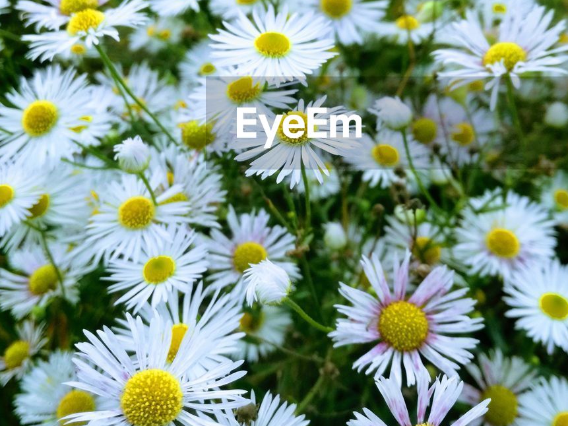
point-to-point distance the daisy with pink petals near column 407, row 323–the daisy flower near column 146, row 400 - 4 centimeters
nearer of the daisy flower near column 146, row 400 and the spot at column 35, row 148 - the daisy flower near column 146, row 400
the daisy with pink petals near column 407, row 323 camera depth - 12 centimeters
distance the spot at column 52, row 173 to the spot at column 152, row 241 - 3 centimeters
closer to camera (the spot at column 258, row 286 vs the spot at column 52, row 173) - the spot at column 258, row 286
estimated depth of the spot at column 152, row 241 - 14 centimeters
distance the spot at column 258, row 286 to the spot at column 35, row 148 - 6 centimeters
